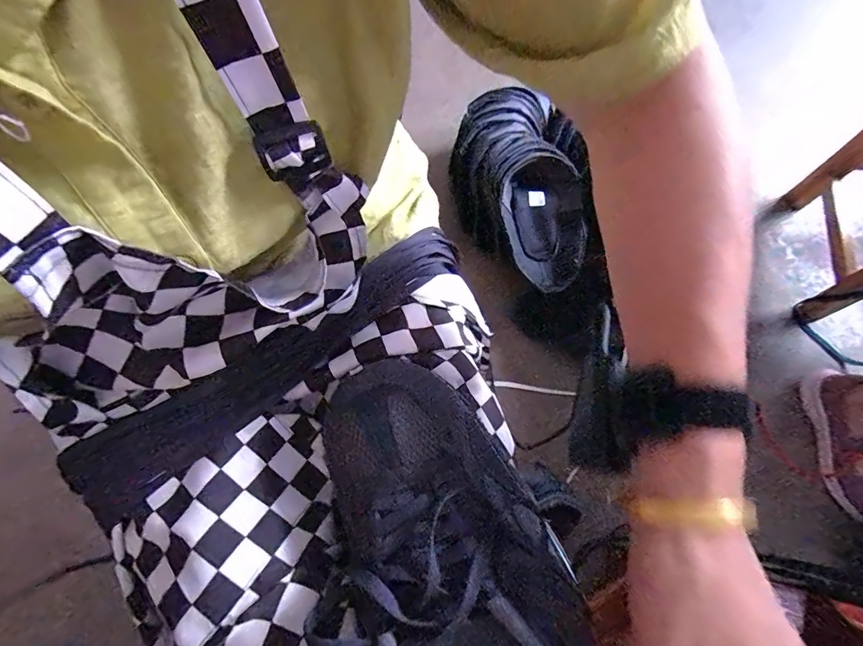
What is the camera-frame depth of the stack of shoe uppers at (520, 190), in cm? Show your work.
Edges: (539, 93), (539, 291)
Real size across the view ≈ 35.9 cm
Apparent size = 291 − 93 = 198 px
Focal length ≈ 430 px
Depth = focal length × real size ÷ apparent size = 430 × 35.9 ÷ 198 = 78.0 cm
